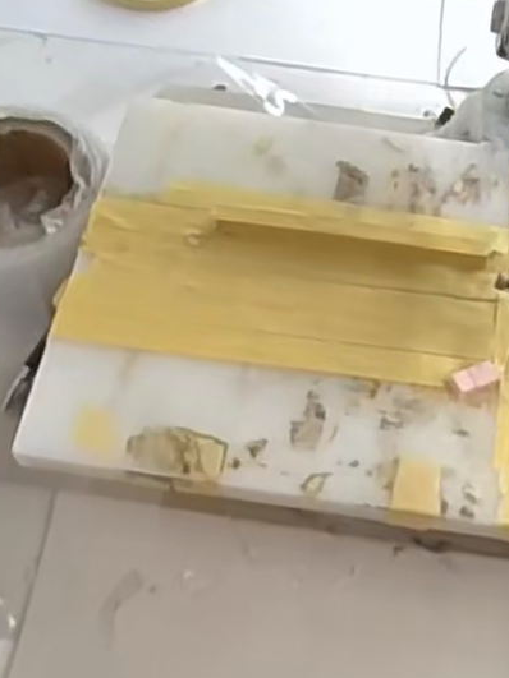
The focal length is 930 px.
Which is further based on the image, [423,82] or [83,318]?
[423,82]

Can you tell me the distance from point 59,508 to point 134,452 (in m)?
0.07

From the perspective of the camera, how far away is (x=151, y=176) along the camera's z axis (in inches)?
18.38

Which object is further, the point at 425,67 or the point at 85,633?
the point at 425,67

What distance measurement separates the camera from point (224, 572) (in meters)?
0.45

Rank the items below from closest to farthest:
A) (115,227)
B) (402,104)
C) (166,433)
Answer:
1. (166,433)
2. (115,227)
3. (402,104)

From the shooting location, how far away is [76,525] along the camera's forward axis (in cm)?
45.6

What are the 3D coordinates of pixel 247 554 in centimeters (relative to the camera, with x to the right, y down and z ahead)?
(-0.3, 10.0, 44.8)

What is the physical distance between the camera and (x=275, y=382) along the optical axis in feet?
1.38

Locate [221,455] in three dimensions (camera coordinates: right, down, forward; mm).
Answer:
(-13, 49, 406)

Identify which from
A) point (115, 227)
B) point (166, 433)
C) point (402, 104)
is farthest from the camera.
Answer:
point (402, 104)

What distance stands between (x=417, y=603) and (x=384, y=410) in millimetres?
93

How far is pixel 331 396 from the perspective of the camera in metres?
0.42

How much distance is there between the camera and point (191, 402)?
418mm

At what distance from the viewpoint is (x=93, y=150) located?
0.49 metres

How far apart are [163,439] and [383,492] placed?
0.316 ft

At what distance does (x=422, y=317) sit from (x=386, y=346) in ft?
0.07

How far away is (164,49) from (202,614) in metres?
0.34

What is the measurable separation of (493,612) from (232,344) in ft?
0.56

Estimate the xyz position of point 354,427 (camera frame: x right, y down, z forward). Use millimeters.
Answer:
(44, 38, 409)

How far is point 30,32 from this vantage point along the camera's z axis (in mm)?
584

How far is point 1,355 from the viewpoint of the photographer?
1.597 ft

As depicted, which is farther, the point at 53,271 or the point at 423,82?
the point at 423,82
